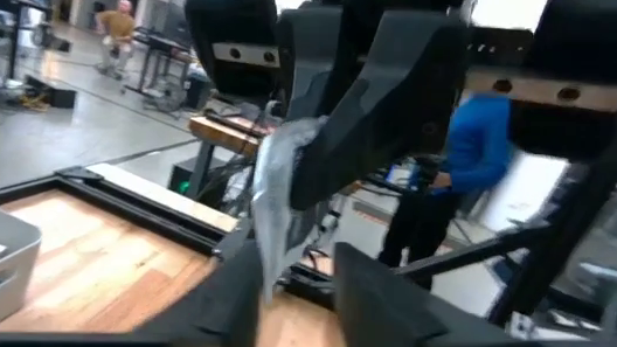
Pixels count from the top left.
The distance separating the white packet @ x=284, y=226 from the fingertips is 12 mm.
